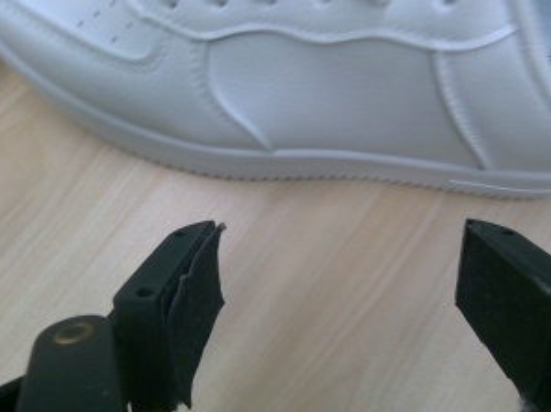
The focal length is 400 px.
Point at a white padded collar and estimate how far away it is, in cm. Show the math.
Position in the image: (449, 25)
Edge pixels: (160, 25), (512, 25)
Size in the image = 512 - 160 = 352 px
Physical size ≈ 11.3 cm
Depth = focal length * physical size / size in the image = 400 * 11.3 / 352 = 12.8 cm
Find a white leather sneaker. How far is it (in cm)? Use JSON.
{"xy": [496, 97], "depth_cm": 13.7}
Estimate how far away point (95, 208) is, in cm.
17.9
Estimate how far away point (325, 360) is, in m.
0.18
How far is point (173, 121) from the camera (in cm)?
15.5
